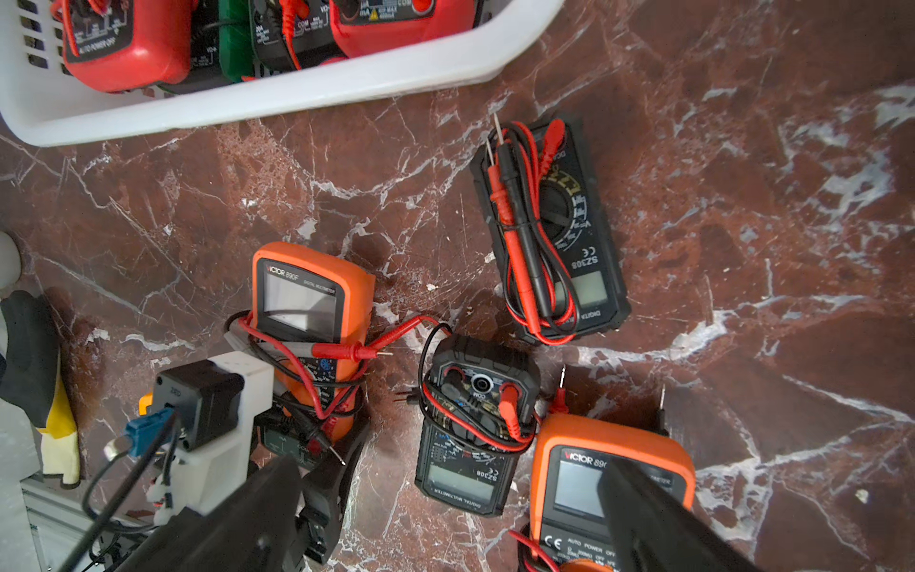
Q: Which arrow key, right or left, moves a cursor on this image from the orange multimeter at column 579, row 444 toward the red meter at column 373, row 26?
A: left
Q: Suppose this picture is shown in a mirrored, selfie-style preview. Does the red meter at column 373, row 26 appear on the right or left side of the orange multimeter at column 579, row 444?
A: right
